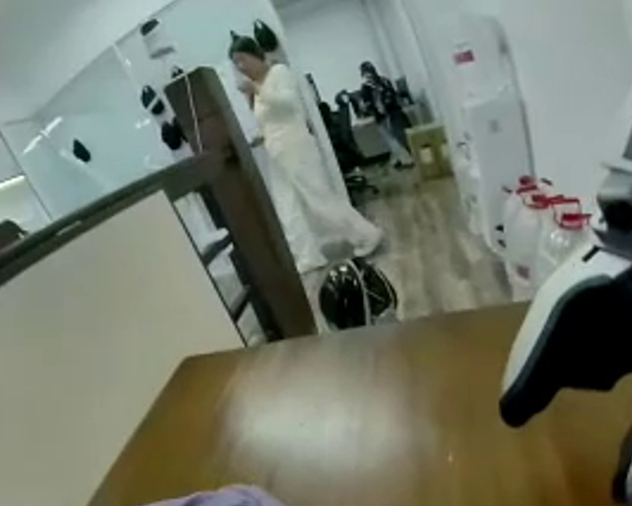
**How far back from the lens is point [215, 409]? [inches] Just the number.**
15.2

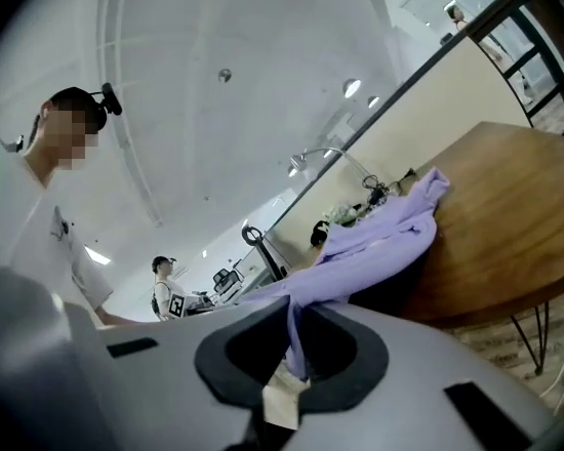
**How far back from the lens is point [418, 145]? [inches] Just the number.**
16.0

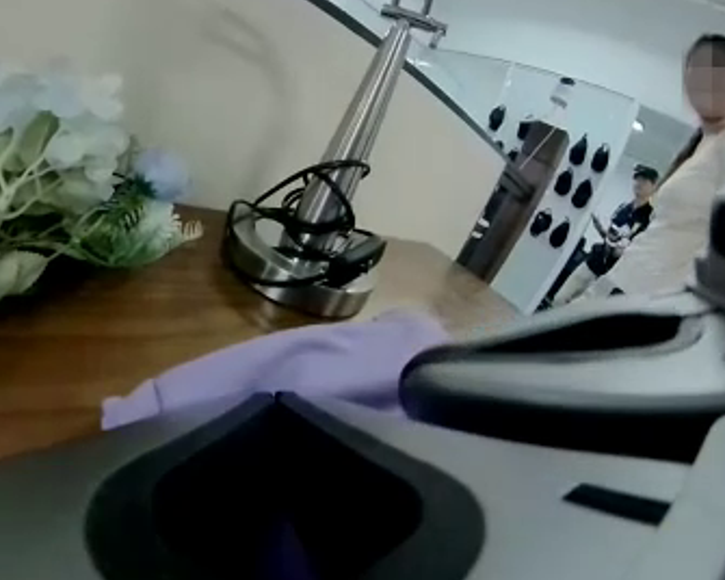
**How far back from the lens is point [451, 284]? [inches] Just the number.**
21.0

